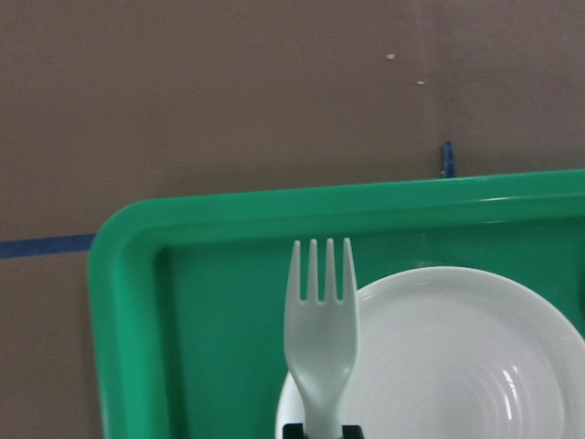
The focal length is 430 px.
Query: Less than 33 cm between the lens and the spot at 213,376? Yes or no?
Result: Yes.
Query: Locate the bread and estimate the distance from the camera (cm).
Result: I don't see any bread in this image.
